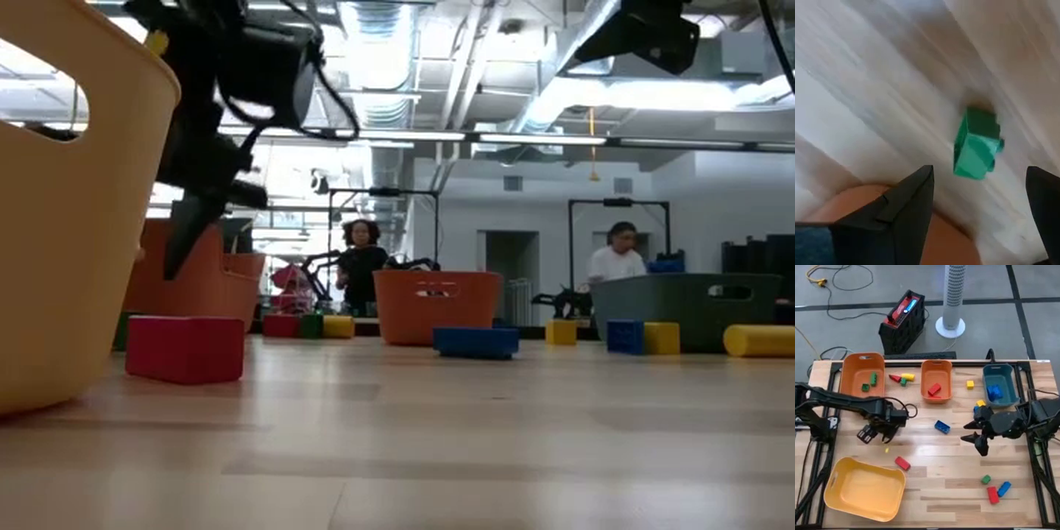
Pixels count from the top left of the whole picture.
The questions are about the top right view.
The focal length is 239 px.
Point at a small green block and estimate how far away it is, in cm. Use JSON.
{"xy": [978, 143], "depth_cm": 14.0}
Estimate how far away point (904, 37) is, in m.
0.136
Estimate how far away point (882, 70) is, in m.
0.146
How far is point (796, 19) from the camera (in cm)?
12.9
